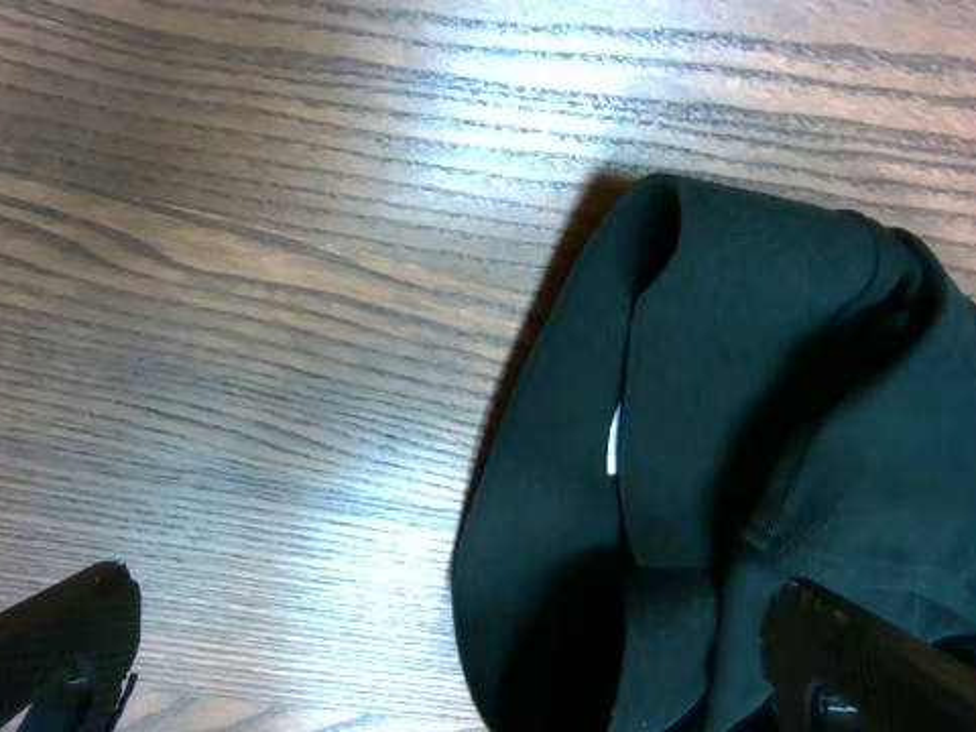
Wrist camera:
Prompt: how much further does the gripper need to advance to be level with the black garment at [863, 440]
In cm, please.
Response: About 8.6 centimetres along the axis.

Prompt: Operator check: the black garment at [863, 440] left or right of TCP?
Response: Right, judging by the image.

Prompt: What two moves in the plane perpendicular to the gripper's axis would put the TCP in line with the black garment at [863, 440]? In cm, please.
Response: Shift 11.4 centimetres to the right and 2.7 centimetres down.

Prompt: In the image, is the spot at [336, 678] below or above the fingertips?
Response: The spot at [336, 678] appears below the fingertips in the image.

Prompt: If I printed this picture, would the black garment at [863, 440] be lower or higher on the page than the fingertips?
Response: In the picture, the black garment at [863, 440] appears higher than the fingertips.

